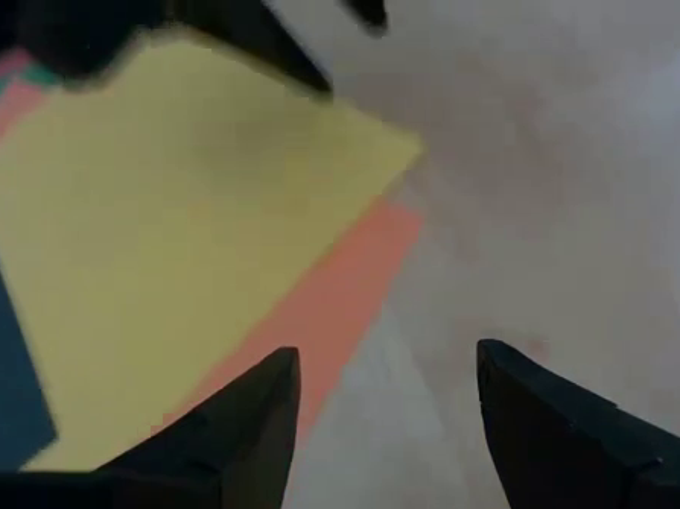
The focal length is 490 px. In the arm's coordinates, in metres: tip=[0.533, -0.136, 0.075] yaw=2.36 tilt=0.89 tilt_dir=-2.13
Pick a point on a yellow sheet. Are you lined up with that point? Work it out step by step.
Yellow sheet: pixel (178, 183)
Spot straight below the gripper: (418, 423)
Offset right in the image ≈ -0.106 m
Offset up in the image ≈ 0.120 m
Image right, in the arm's axes = (cos(yaw), sin(yaw)) = (cos(2.36), sin(2.36)) = (-0.710, 0.704)
Image up, in the arm's axes = (-sin(yaw), cos(yaw)) = (-0.704, -0.710)
Move = offset right · image right + offset up · image up = -0.106 · (-0.710, 0.704) + 0.120 · (-0.704, -0.710) = (-0.009, -0.160) m
New position = tip + move = (0.533, -0.136) + (-0.009, -0.160) = (0.524, -0.296) m
Length of the move = √((-0.009)² + (-0.160)²) = 0.160 m
Lined up (within 0.02 m)? 0.160 ≥ 0.02, so no
